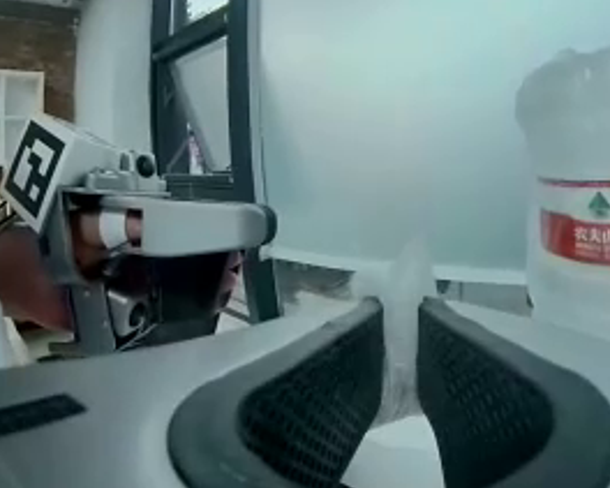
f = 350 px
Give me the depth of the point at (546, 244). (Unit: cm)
40.1
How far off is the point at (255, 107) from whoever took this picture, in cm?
152.6
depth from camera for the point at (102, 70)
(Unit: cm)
205.0
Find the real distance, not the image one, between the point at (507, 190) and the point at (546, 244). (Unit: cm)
58.5
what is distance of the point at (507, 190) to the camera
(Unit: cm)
90.0
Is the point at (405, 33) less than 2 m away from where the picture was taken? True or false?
True.
